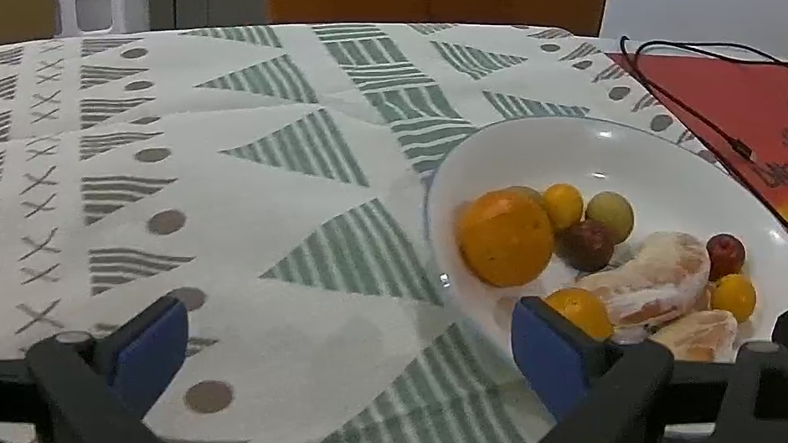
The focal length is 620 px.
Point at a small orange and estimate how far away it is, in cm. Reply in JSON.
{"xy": [506, 240], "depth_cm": 25.7}
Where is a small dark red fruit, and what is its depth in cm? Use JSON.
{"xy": [724, 248], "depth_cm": 27.8}
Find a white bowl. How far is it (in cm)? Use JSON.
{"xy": [677, 191], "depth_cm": 31.7}
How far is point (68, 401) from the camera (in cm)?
7.5
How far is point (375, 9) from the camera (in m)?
0.714
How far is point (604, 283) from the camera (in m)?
0.262
